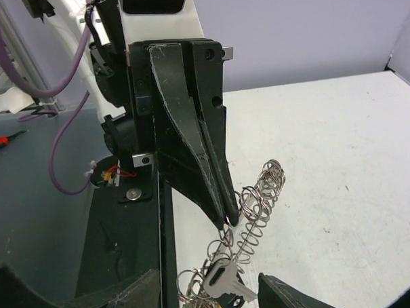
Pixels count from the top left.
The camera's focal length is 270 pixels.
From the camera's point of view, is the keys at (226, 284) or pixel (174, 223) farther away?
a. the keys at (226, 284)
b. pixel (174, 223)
b
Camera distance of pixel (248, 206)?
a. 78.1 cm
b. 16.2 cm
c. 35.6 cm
b
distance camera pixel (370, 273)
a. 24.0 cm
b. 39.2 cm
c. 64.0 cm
b
